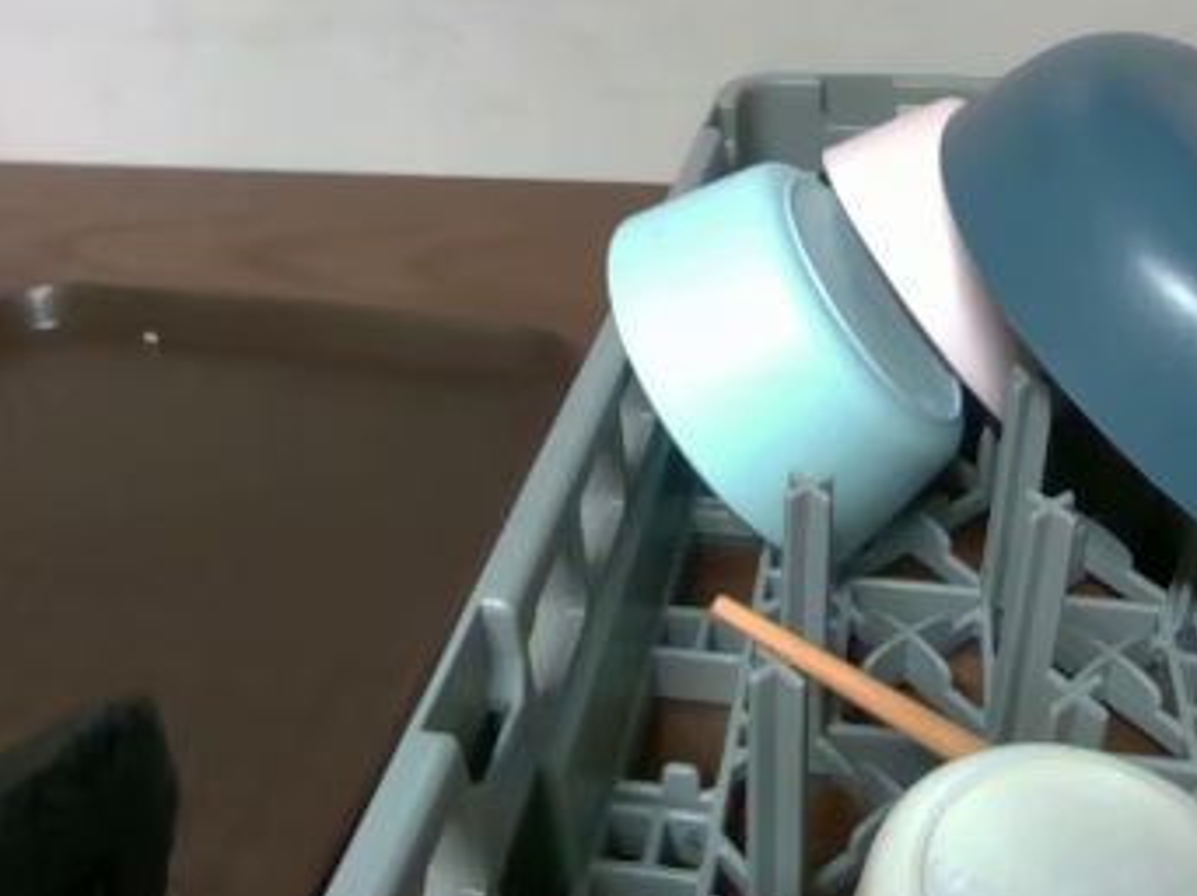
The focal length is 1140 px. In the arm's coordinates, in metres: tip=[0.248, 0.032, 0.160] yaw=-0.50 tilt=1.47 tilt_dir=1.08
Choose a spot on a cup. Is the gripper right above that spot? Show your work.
Cup: pixel (1058, 883)
Where the gripper would land: below the picture
Gap right in the picture ≈ 0.044 m
Gap up in the picture ≈ 0.034 m
Picture right, in the arm's axes = (cos(yaw), sin(yaw)) = (cos(-0.50), sin(-0.50)) = (0.878, -0.479)
Picture up, in the arm's axes = (-sin(yaw), cos(yaw)) = (0.479, 0.878)
Move = gap right × picture right + gap up × picture up = 0.044 × (0.878, -0.479) + 0.034 × (0.479, 0.878) = (0.055, 0.009) m
Goal = tip + move = (0.248, 0.032) + (0.055, 0.009) = (0.303, 0.041) m
Length of the move = √(0.055² + 0.009²) = 0.056 m
Lined up (within 0.02 m)? 0.056 ≥ 0.02, so no
